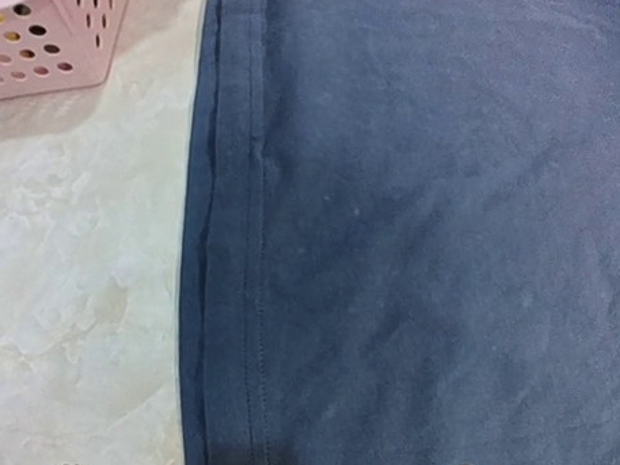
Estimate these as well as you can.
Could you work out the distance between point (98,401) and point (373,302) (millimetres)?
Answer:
124mm
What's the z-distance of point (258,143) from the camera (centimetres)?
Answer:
21.0cm
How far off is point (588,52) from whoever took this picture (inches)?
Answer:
9.5in
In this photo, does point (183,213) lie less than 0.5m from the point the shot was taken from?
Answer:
Yes
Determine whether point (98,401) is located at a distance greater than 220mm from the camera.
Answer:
No
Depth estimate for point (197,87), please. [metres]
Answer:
0.223m
